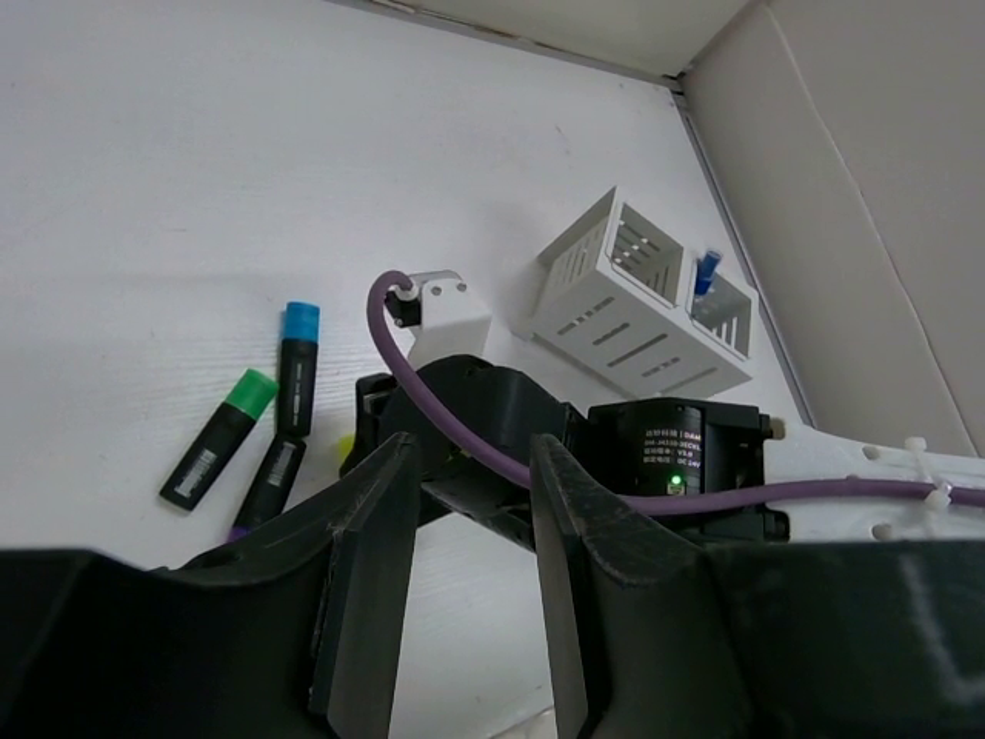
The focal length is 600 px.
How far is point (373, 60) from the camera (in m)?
0.612
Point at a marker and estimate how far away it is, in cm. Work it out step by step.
Position in the image: (231, 424)
Edges: (174, 503), (265, 375)
Span in the image = √((265 − 174)² + (503 − 375)²) = 157 px
True span ≈ 10.3 cm
Distance = focal length × true span ÷ span in the image = 600 × 10.3 ÷ 157 = 39.4 cm
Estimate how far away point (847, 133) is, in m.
0.771
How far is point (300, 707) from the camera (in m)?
0.069
